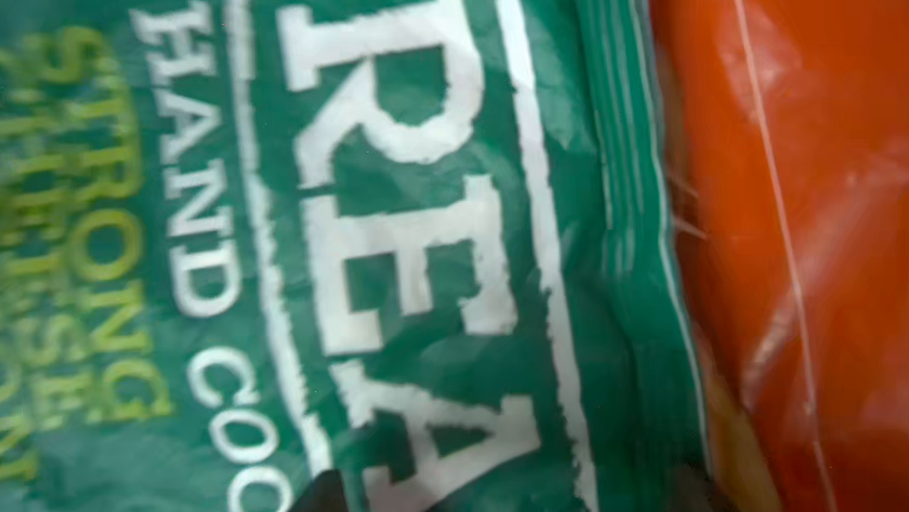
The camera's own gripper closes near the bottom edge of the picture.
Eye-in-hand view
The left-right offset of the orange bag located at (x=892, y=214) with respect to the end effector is 5.8 cm to the right.
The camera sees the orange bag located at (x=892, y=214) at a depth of 8.5 cm.
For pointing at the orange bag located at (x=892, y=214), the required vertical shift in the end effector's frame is up.
